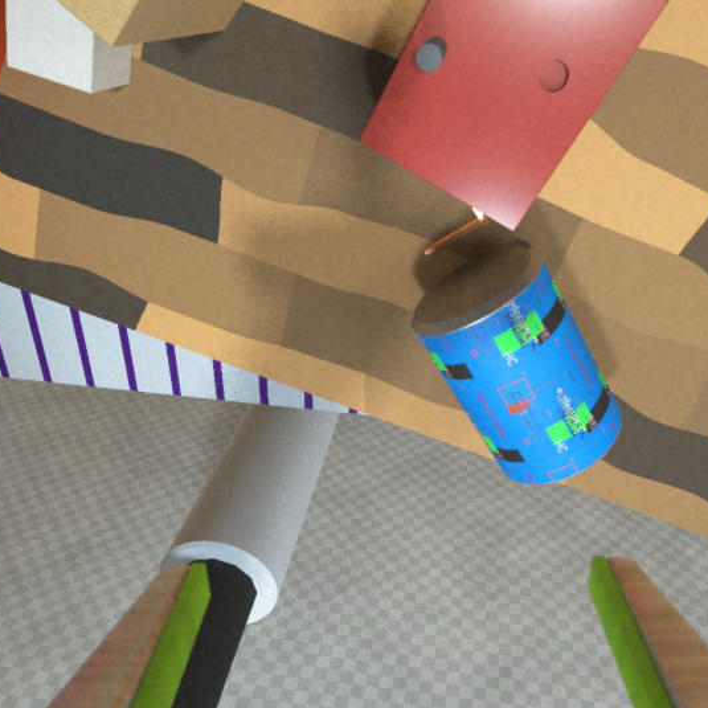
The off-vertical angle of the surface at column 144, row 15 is 0°.
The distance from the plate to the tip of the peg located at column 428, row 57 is 3.9 centimeters.
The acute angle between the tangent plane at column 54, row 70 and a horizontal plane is 0°.
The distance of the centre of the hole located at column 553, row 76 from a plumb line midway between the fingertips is 6.8 centimeters.
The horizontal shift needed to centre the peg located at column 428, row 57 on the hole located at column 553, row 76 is 4.8 centimeters.
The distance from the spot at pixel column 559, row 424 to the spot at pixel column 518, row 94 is 15.4 centimeters.
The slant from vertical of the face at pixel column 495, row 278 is 0°.
